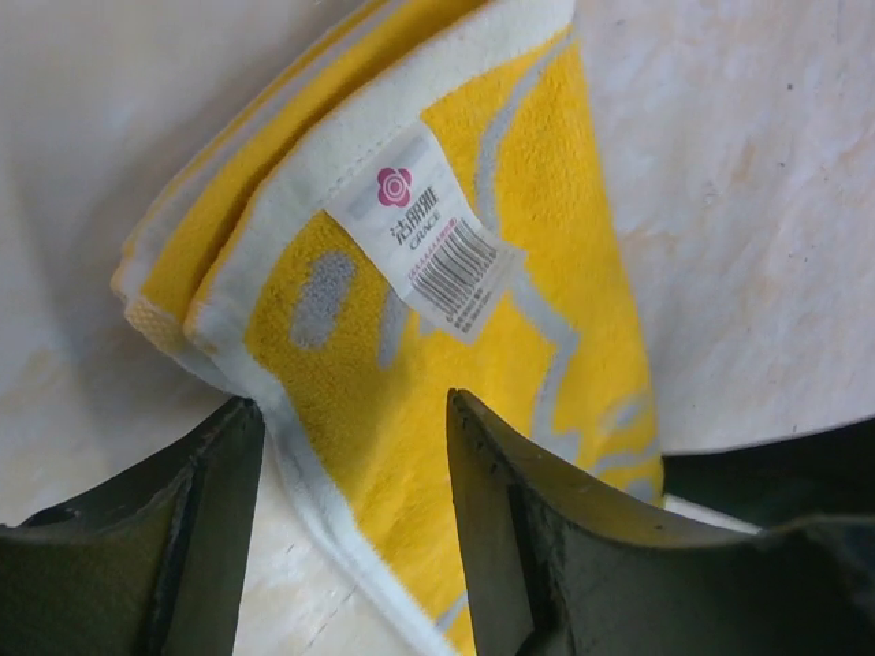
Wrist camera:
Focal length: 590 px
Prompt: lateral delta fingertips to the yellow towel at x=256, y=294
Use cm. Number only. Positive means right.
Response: -2.1

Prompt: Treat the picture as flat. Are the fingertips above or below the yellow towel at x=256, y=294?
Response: below

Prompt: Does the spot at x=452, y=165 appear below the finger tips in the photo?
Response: no

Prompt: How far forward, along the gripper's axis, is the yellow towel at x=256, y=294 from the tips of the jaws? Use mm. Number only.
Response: 6

